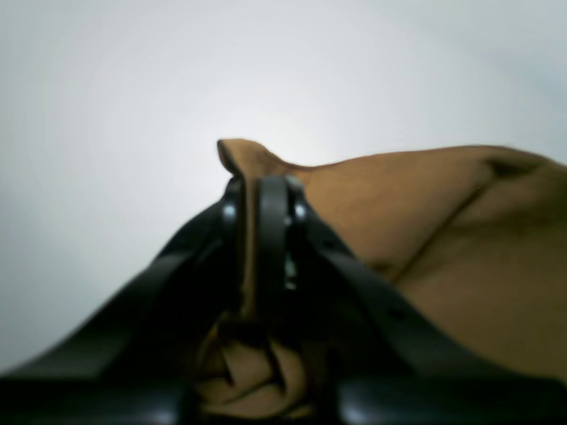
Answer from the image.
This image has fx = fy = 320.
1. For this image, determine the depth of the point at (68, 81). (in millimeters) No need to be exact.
190 mm.
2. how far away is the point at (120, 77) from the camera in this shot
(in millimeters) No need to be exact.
191 mm.
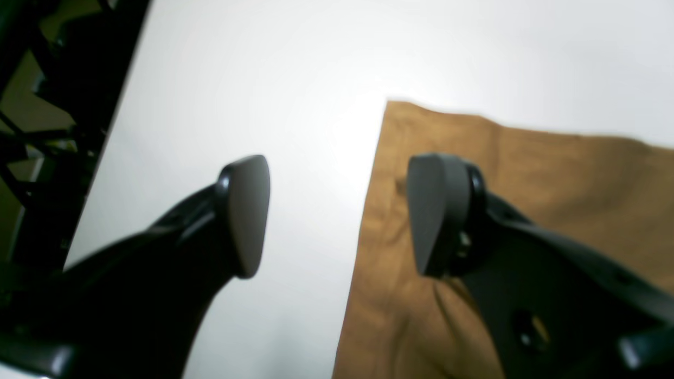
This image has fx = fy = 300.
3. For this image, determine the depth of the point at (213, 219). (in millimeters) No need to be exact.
77 mm.
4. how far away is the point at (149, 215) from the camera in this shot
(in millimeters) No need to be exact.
315 mm.
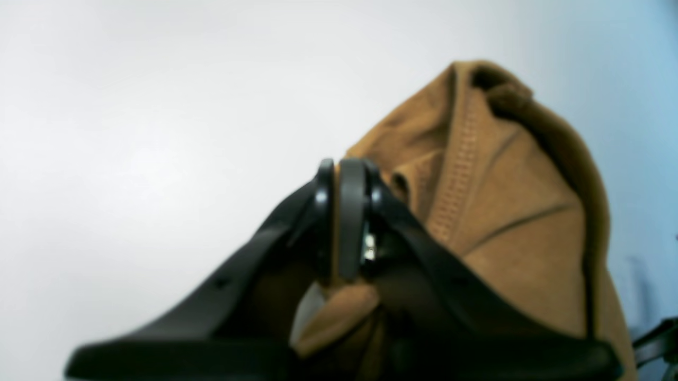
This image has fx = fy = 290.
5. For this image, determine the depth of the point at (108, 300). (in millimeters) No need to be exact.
105 mm.
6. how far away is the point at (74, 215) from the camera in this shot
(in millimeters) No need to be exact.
107 mm.
